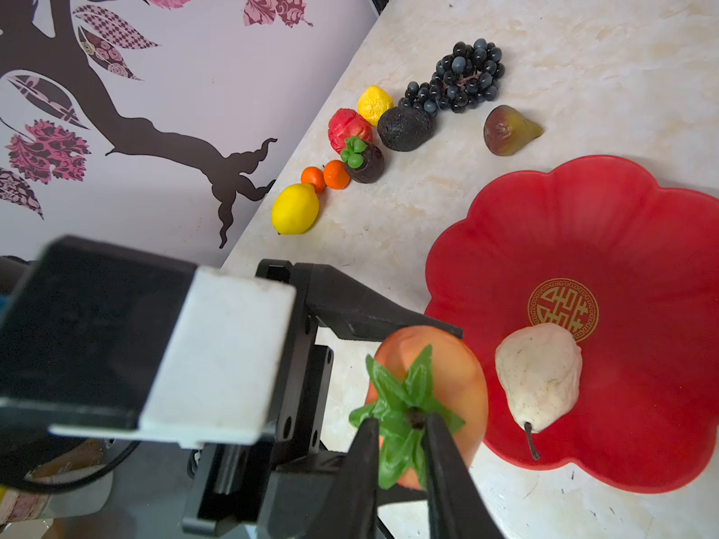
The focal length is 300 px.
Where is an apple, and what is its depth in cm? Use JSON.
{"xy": [456, 385], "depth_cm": 11.6}
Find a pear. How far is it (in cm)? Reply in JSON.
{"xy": [539, 376], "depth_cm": 22.6}
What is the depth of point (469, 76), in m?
0.417
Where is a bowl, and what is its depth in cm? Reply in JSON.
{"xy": [659, 235], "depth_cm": 25.6}
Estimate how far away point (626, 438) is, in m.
0.219
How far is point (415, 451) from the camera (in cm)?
10.5
